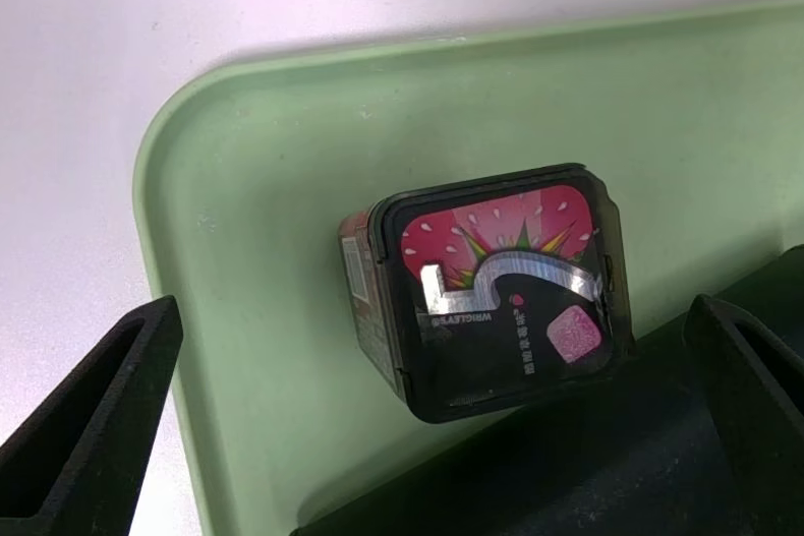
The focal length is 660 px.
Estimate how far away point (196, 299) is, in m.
0.187
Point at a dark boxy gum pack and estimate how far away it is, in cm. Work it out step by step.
Position in the image: (483, 257)
Endpoints: (470, 181), (511, 405)
Span in pixels = √((511 − 470)² + (405 − 181)²) = 228 px
True span ≈ 4.0 cm
Distance from the camera = focal length × true span / span in pixels = 660 × 4.0 / 228 = 11.6 cm
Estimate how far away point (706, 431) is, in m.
0.173
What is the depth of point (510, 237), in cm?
11.5
